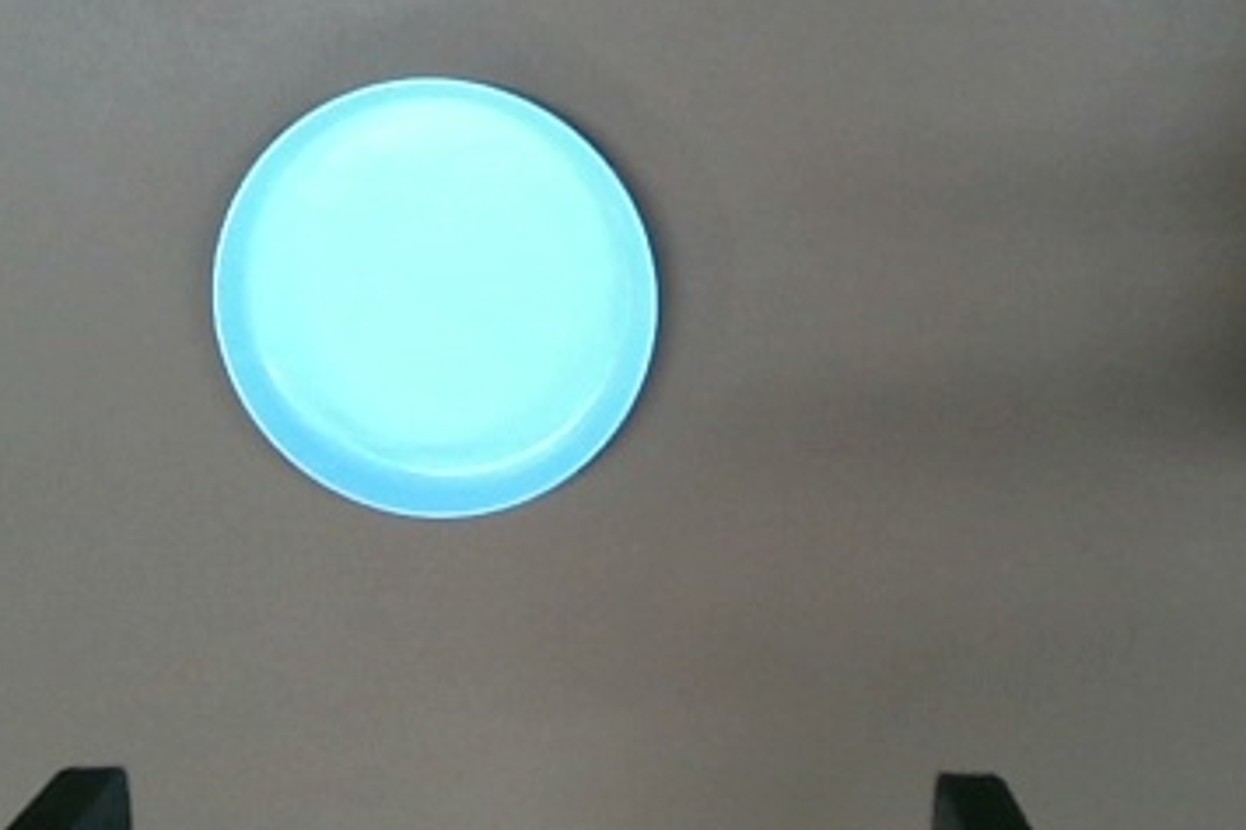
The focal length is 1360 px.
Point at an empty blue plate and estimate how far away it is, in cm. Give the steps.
Position in the image: (432, 292)
Endpoints: (211, 297), (659, 297)
Apparent size = 659 − 211 = 448 px
Real size ≈ 18.9 cm
Depth = focal length × real size / apparent size = 1360 × 18.9 / 448 = 57.4 cm
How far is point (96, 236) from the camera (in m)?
0.586
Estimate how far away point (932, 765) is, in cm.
62.4
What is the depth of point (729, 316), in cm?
58.4
